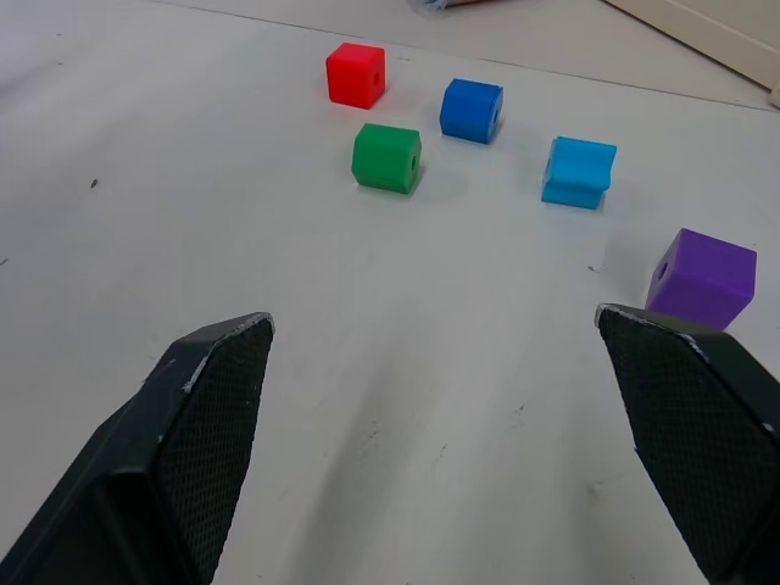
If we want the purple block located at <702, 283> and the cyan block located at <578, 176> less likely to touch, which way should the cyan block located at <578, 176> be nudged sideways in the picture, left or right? left
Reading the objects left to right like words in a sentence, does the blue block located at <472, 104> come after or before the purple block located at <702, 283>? before
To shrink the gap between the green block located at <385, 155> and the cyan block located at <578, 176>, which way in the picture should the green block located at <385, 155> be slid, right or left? right
